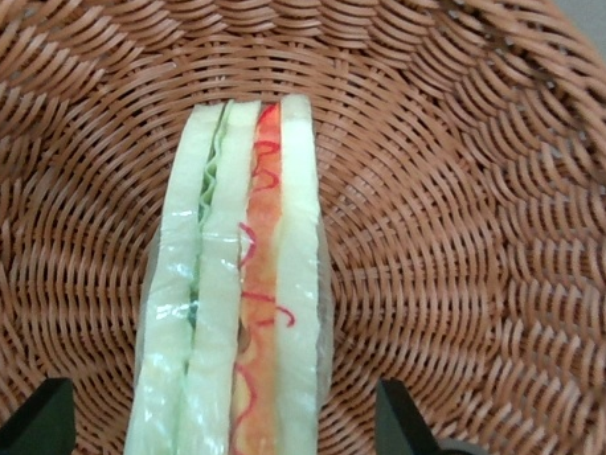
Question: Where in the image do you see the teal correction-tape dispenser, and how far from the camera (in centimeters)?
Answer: teal correction-tape dispenser not visible

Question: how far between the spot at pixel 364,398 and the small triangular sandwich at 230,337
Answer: 11.9cm

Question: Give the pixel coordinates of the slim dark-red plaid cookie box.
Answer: not in view

